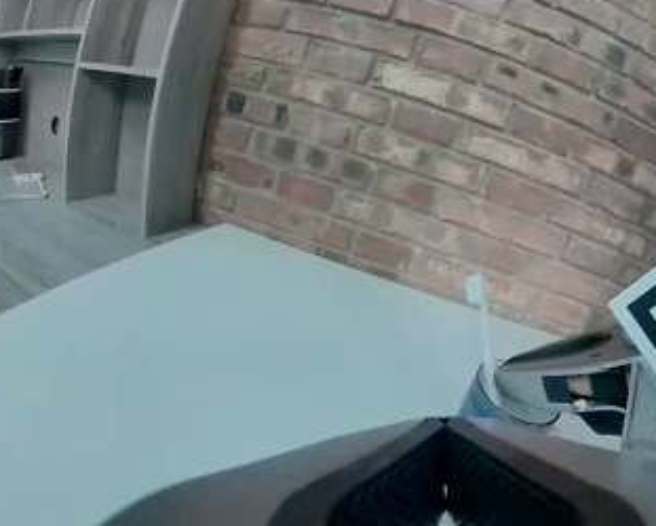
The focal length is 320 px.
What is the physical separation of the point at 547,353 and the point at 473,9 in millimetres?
522

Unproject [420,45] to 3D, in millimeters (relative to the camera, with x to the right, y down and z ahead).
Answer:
(125, -351, 443)

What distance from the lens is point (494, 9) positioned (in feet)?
1.248

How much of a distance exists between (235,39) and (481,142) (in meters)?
0.486

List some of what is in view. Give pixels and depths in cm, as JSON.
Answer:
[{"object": "grey cup", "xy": [522, 387], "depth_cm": 18.2}]

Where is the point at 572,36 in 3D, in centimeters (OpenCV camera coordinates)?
(35.4, -37.6, 34.3)

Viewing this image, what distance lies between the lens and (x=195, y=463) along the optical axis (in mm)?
234

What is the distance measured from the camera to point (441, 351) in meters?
0.418

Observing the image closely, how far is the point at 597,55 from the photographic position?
33.4cm

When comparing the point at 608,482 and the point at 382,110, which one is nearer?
the point at 608,482

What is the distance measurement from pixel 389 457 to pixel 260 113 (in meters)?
0.608

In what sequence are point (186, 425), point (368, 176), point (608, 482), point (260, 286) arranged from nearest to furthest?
point (608, 482), point (186, 425), point (260, 286), point (368, 176)

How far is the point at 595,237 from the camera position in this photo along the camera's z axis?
16.53 inches

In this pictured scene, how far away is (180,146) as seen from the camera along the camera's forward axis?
57.3 centimetres

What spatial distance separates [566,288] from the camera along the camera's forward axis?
0.466m

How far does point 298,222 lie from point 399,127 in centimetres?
25.0

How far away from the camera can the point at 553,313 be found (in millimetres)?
489

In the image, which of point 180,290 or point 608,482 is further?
point 180,290
